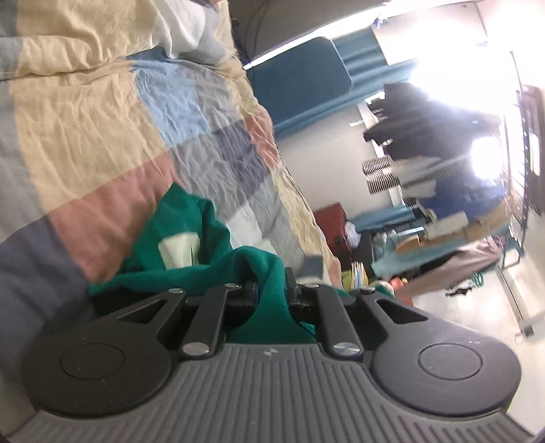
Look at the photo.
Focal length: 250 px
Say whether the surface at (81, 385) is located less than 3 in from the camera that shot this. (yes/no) yes
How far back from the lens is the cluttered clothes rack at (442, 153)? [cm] 118.7 cm
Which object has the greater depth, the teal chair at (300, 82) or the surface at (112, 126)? the teal chair at (300, 82)
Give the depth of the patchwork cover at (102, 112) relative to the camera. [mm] 317 mm
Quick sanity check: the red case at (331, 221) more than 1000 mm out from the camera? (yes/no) yes
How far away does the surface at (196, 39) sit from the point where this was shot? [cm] 46.0 cm
